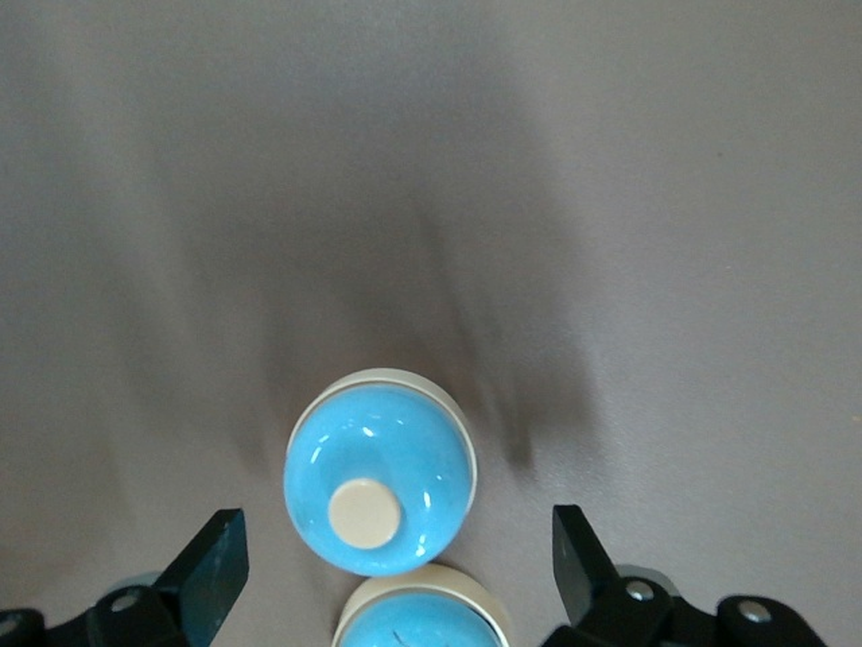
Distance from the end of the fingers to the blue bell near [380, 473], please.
0.028m
